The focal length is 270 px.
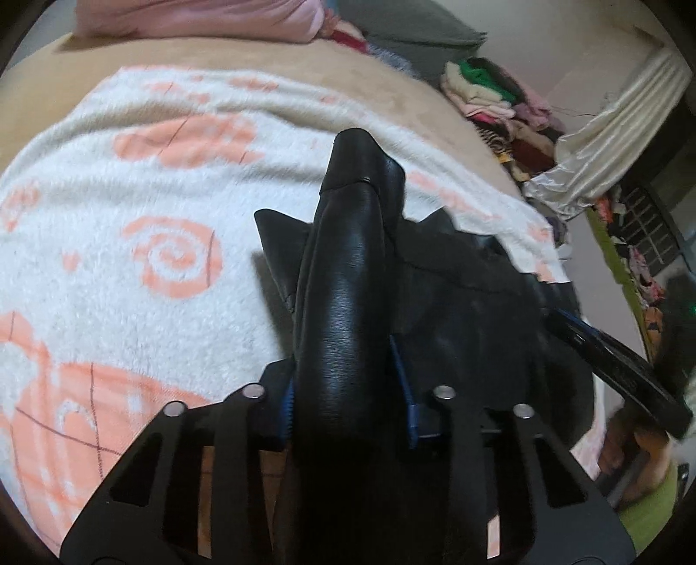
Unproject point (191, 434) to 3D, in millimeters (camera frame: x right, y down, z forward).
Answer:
(-47, 47, 60)

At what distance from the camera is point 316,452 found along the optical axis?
2.99 inches

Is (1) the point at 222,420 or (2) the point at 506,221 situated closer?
(1) the point at 222,420

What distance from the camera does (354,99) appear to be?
46.4cm

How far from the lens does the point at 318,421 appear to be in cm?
7.9

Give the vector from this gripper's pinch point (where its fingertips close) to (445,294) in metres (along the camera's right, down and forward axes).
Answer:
(0.069, -0.023, 0.051)

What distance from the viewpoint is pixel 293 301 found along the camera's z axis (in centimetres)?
12.5

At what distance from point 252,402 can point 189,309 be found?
0.09m

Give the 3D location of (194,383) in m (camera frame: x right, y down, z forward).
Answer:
(-0.078, 0.053, 0.112)

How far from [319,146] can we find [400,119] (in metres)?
0.36

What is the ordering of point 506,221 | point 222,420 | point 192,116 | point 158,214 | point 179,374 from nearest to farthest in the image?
point 222,420 → point 179,374 → point 158,214 → point 192,116 → point 506,221

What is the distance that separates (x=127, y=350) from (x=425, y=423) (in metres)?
0.14

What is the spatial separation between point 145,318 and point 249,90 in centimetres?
30.1

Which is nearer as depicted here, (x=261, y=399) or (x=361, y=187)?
(x=261, y=399)

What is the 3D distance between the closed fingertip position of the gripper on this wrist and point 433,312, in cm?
7.0

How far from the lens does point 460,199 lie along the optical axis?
39.0cm

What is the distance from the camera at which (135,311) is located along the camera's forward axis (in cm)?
11.2

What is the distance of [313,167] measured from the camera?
239 mm

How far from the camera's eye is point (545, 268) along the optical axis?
1.586 ft

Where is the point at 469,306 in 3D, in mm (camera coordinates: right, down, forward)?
(91, 21, 188)

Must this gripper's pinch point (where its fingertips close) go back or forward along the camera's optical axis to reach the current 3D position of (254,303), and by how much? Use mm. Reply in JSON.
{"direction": "forward", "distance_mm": 24}

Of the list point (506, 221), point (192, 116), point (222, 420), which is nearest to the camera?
point (222, 420)

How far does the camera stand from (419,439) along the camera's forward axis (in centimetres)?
6.1

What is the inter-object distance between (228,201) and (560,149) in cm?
208.2

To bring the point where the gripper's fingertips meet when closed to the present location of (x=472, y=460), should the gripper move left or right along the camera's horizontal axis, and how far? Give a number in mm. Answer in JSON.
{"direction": "right", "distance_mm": 30}

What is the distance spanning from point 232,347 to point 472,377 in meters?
0.15

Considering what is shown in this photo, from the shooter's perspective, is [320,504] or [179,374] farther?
[179,374]
